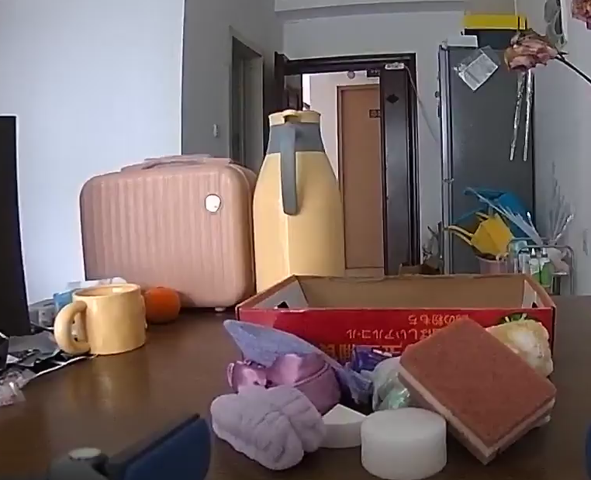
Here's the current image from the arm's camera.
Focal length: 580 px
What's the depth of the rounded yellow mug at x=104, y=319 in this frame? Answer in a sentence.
From where the picture was taken, the rounded yellow mug at x=104, y=319 is about 70.8 centimetres away.

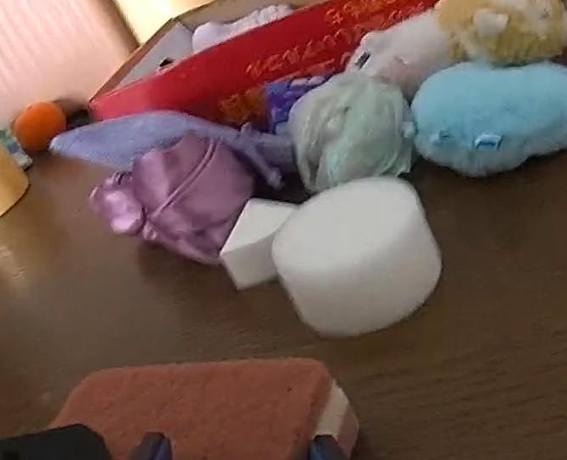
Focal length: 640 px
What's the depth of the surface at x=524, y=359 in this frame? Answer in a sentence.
From where the picture was taken, the surface at x=524, y=359 is about 18.7 centimetres away.

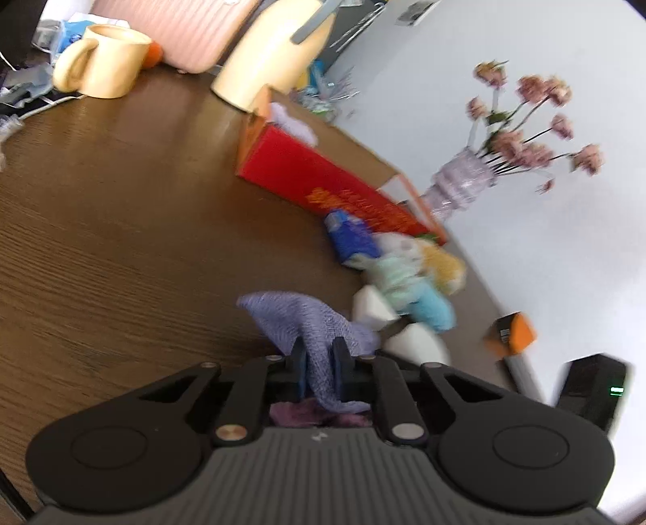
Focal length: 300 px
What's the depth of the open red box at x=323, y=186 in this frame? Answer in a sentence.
From where the picture was taken, the open red box at x=323, y=186 is about 34.5 centimetres away.

